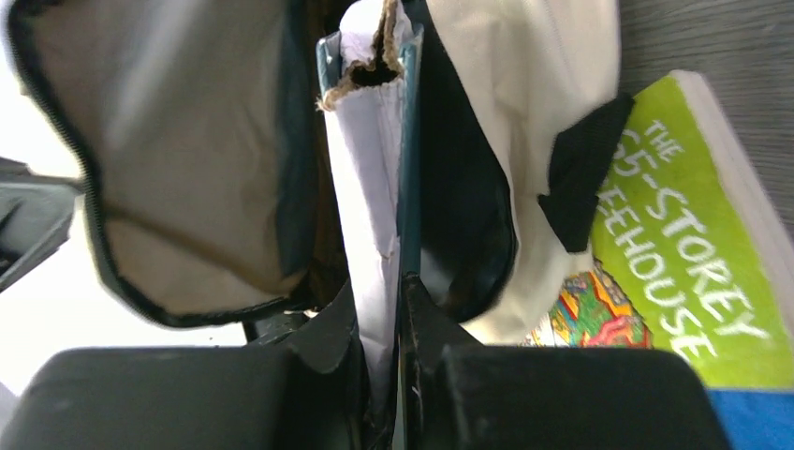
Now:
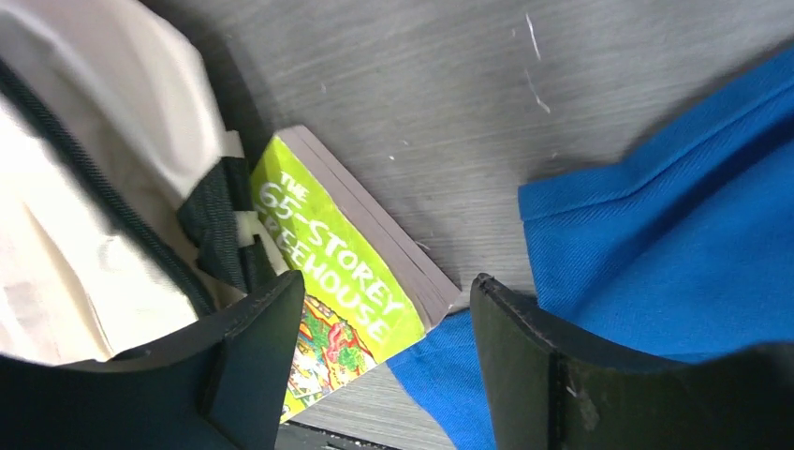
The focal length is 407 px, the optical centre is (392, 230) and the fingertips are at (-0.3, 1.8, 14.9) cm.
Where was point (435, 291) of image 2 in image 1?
out of view
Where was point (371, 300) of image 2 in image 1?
[704, 308]
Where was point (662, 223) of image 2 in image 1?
out of view
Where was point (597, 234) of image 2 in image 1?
out of view
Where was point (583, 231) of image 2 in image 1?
out of view
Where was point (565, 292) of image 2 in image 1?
out of view
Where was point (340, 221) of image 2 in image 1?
[713, 199]
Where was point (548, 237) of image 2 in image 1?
out of view
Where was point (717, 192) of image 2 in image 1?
out of view
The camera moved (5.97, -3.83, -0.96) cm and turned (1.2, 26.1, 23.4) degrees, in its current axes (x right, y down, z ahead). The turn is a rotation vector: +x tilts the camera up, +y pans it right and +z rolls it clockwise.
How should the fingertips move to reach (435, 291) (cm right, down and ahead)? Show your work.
Same point in image 1: out of view, so can't triangulate
Depth ≈ 21.5 cm
Right of the camera = (x − centre x) × depth ÷ focal length = (435 − 392) × 21.5 ÷ 407 = 2.3 cm
Down from the camera = (y − centre y) × depth ÷ focal length = (291 − 230) × 21.5 ÷ 407 = 3.2 cm
Offset = (right, down, depth) − fingertips = (2.3, 3.2, 21.5) − (-0.3, 1.8, 14.9) = (2.6, 1.4, 6.6) cm
If I closed now, would that point be between the fingertips? no
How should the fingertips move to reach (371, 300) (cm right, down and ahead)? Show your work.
Same point in image 1: (704, 308)
Lens distortion: small
Without the rotation = (704, 308) rotated by (-1.2, -26.1, -23.4) degrees = (483, 229)
Shift in x = 483 − 371 = 112 px
Pixels from centre = 483 − 392 = 91 px
Depth = (focal length × move right − pixels from centre × move ahead) ÷ shift = (407 × 5.97 − 91 × (-0.96)) ÷ 112 = (2429.79 − (-87.36)) ÷ 112 = 2517.15 ÷ 112 = 22.5 cm
Right of the camera = (x − centre x) × depth ÷ focal length = (371 − 392) × 22.5 ÷ 407 = -1.2 cm
Down from the camera = (y − centre y) × depth ÷ focal length = (300 − 230) × 22.5 ÷ 407 = 3.9 cm
Offset = (right, down, depth) − fingertips = (-1.2, 3.9, 22.5) − (-0.3, 1.8, 14.9) = (-0.9, 2.1, 7.6) cm
If I closed now, would that point be between the fingertips? no
